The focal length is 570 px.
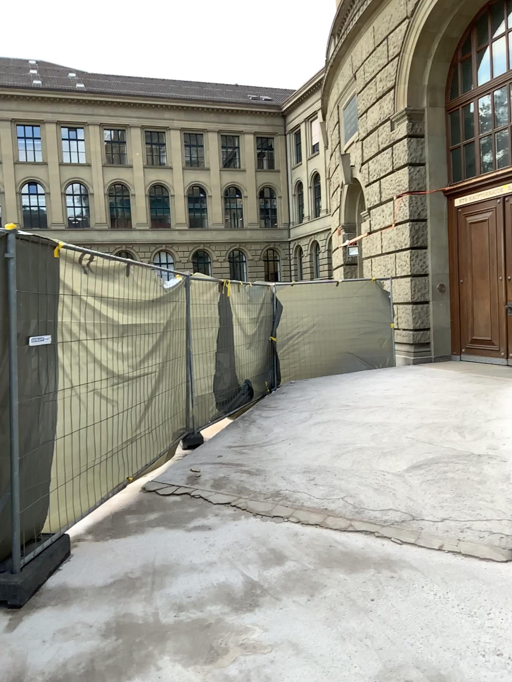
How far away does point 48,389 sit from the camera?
10.9 feet

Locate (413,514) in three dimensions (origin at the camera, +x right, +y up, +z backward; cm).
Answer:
(110, -124, -402)

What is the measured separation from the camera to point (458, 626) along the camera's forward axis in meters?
2.67

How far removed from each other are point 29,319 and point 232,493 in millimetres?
2246

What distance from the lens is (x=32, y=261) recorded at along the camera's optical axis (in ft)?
10.4

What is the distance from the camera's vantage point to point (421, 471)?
15.8 ft

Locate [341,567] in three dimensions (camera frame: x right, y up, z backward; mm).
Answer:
(494, -1340, -3328)

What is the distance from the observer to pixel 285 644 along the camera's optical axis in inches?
101

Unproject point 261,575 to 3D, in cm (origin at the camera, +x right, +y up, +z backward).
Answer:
(2, -135, -324)

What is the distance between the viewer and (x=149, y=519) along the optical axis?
4.15m

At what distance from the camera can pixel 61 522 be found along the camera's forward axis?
3623mm

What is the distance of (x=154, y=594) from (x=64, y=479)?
1.05 meters

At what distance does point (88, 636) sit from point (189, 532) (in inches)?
49.8

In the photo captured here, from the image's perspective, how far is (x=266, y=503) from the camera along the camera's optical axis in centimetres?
435

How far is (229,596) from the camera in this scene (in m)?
3.01

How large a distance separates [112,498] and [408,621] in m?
2.71
